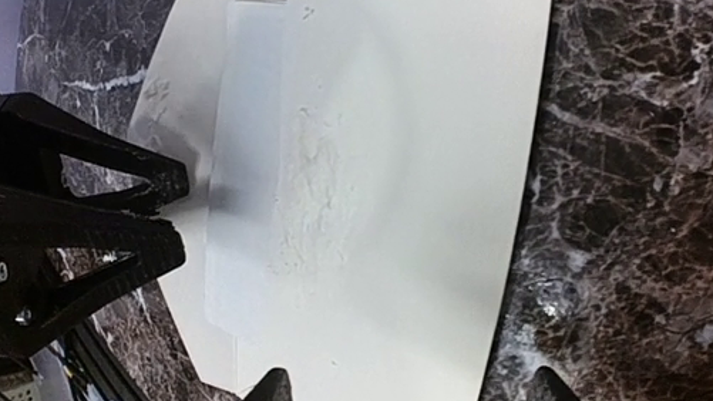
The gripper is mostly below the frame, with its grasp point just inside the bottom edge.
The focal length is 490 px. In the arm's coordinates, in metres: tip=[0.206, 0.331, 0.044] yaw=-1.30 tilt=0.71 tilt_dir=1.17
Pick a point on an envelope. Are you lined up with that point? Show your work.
Envelope: at (350, 232)
Going straight down, the gripper lands at: (480, 338)
Offset right in the picture ≈ -0.042 m
Offset up in the picture ≈ 0.024 m
Picture right, in the arm's axes = (cos(yaw), sin(yaw)) = (cos(-1.30), sin(-1.30)) = (0.267, -0.964)
Picture up, in the arm's axes = (-sin(yaw), cos(yaw)) = (0.964, 0.267)
Move = offset right · picture right + offset up · picture up = -0.042 · (0.267, -0.964) + 0.024 · (0.964, 0.267) = (0.012, 0.047) m
Goal = tip + move = (0.206, 0.331) + (0.012, 0.047) = (0.218, 0.378) m
Length of the move = √(0.012² + 0.047²) = 0.049 m
Lined up (within 0.02 m)? 0.049 ≥ 0.02, so no
